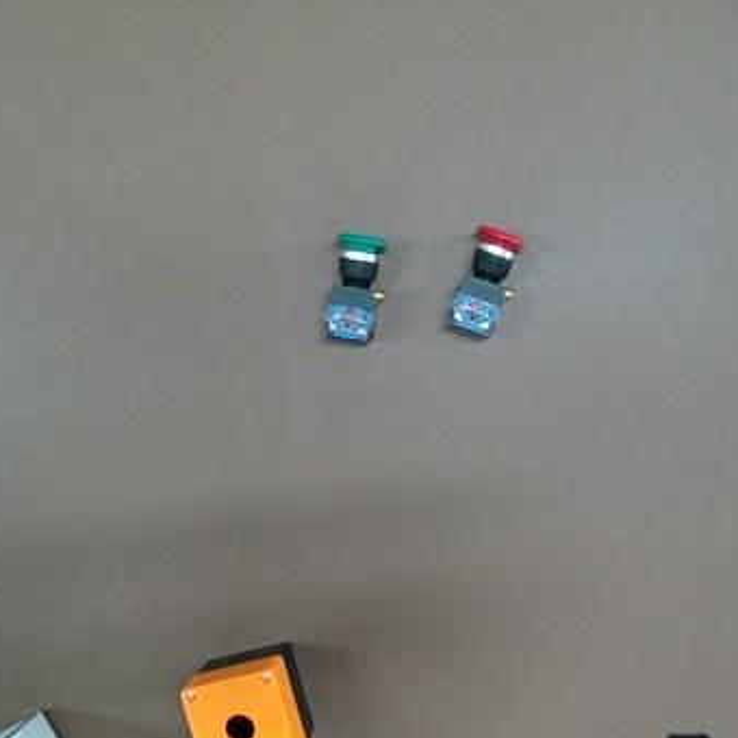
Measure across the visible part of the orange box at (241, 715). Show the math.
Real span ≈ 8.4 cm
Edges: (192, 728), (304, 700)
Apparent span = √((304 - 192)² + (728 - 700)²) = 115 px
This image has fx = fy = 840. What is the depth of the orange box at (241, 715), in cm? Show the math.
Depth = focal length × real span / apparent span = 840 × 8.4 / 115 = 61.4 cm
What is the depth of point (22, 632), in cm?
67.6
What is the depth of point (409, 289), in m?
0.648
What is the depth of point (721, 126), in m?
0.636
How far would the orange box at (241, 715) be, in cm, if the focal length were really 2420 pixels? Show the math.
Depth = focal length × real span / apparent span = 2420 × 8.4 / 115 = 176.8 cm
